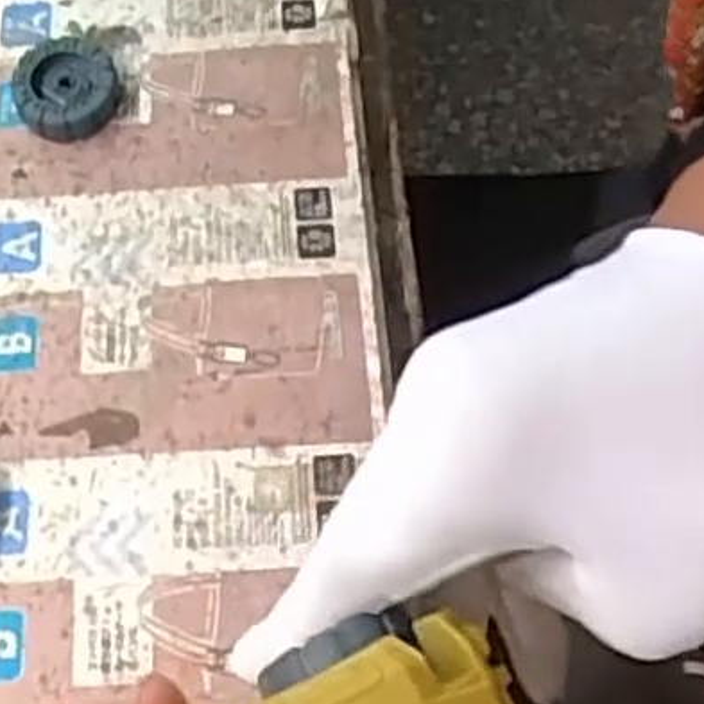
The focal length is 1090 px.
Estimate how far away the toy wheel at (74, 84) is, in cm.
40.1
